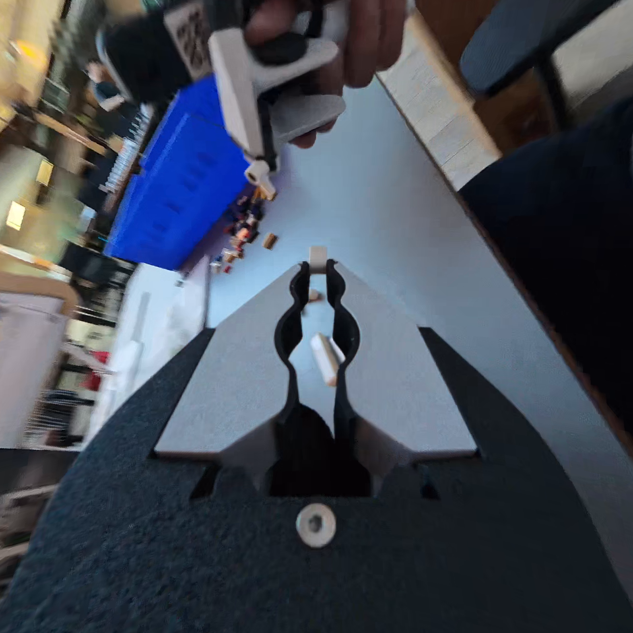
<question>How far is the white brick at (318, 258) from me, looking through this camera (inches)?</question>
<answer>Around 5.4 inches.</answer>
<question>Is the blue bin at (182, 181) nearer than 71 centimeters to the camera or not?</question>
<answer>Yes.</answer>
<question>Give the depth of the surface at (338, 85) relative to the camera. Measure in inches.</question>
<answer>Around 7.7 inches.</answer>
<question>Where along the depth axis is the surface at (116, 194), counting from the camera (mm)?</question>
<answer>Around 3096 millimeters.</answer>
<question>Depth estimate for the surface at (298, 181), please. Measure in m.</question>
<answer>Around 0.325 meters.</answer>
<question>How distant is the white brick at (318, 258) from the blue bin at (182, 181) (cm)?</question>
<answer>Around 36.5 centimeters.</answer>
